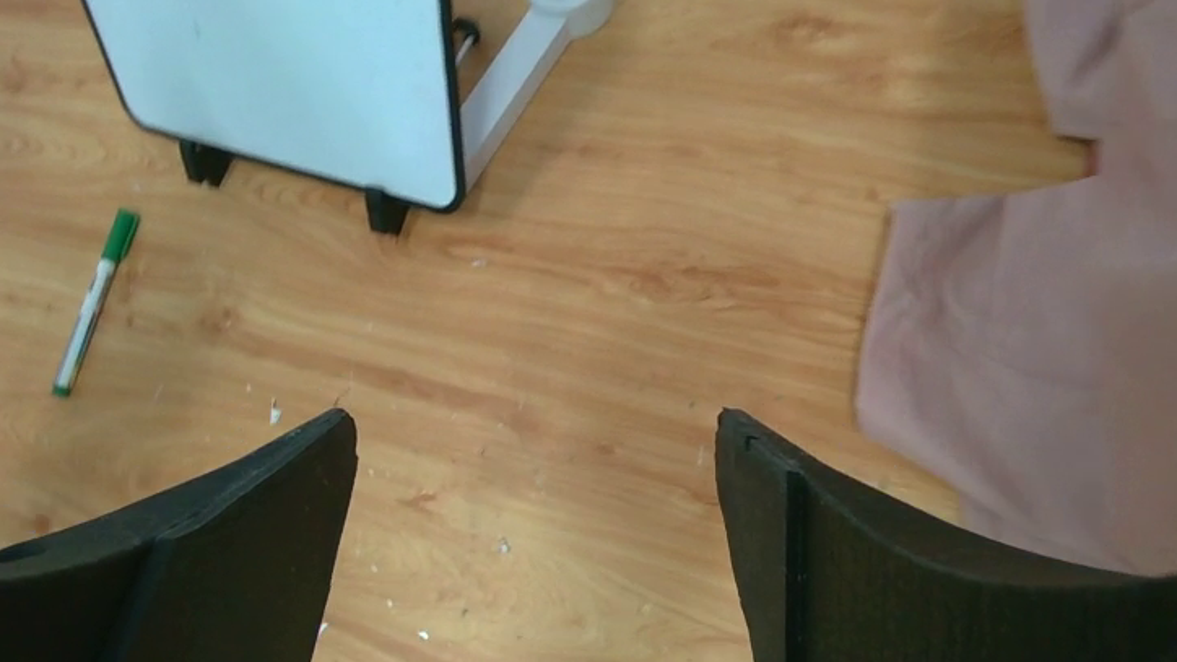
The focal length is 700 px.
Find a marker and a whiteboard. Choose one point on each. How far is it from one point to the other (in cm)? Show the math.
Marker: at (125, 223), depth ≈ 50.6 cm
Whiteboard: at (278, 46), depth ≈ 40.5 cm
Difference in the image plane ≈ 17.6 cm
Depth difference = 50.6 - 40.5 = 10.1 cm
Distance = √(difference in the image plane² + depth difference²) = √(17.6² + 10.1²) = 20.3 cm
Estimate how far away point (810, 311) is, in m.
0.386
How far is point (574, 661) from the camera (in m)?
0.354
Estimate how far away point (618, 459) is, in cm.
38.3
